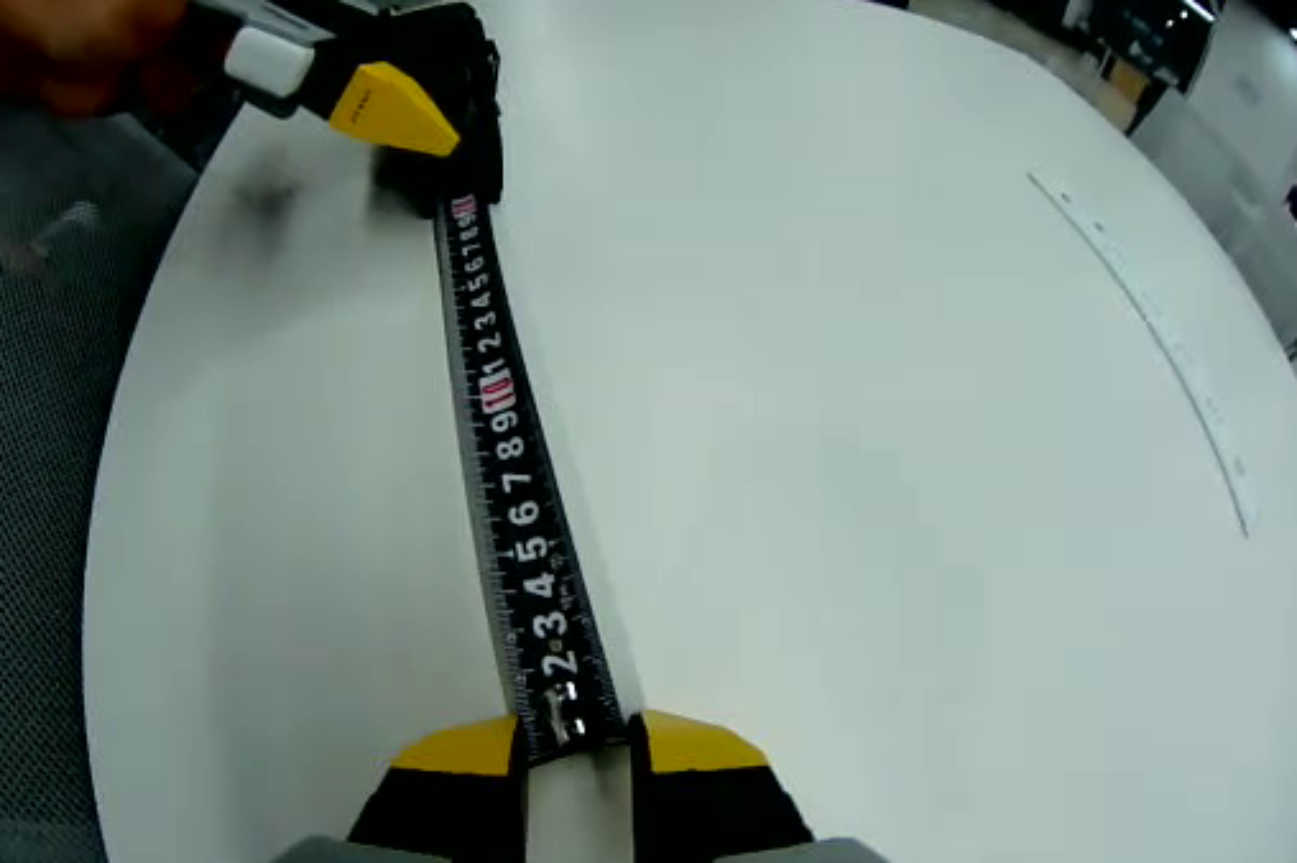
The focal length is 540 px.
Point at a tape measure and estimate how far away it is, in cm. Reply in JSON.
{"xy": [542, 624], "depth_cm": 12.4}
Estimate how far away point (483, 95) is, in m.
0.18
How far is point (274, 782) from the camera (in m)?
0.12
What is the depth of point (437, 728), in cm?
12.7
